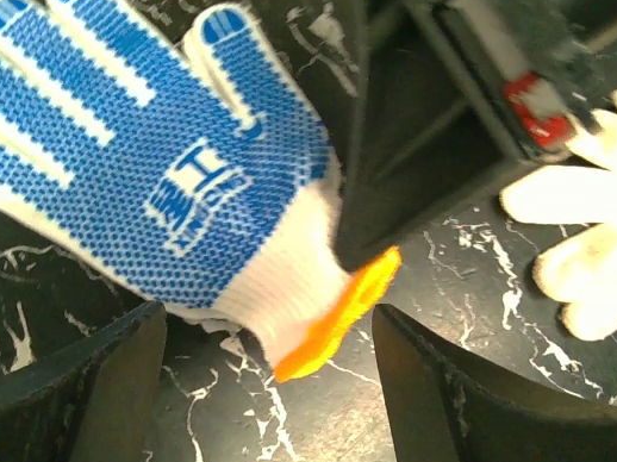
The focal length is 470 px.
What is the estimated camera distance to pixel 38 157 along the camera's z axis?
0.206 meters

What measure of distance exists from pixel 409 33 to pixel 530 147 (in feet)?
0.186

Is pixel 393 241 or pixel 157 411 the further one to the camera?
pixel 157 411

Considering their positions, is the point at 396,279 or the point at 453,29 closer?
the point at 453,29

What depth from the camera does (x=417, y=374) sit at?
0.104 m

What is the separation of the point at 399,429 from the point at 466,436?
4.4cm

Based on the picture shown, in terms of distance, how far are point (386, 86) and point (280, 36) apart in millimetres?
109

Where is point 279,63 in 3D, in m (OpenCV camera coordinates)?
(-0.016, -0.087, 0.248)

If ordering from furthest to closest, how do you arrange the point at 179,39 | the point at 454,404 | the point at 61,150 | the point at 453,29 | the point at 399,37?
the point at 179,39
the point at 61,150
the point at 399,37
the point at 453,29
the point at 454,404

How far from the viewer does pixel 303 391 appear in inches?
8.90

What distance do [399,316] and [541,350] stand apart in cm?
16.5

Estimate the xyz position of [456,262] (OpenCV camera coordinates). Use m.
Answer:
(0.078, 0.017, 0.253)

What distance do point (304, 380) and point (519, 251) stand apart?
136 mm

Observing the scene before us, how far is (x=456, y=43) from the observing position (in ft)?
0.437

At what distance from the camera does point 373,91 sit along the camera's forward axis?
0.165 m

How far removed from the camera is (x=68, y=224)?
204 millimetres

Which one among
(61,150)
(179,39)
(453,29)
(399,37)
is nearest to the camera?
(453,29)

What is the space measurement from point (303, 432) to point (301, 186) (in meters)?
0.119

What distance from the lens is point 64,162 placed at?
0.684ft

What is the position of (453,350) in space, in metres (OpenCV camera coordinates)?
(0.032, 0.026, 0.104)

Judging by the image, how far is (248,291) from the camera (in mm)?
210

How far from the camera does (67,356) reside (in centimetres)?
9.2

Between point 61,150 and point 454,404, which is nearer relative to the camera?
point 454,404
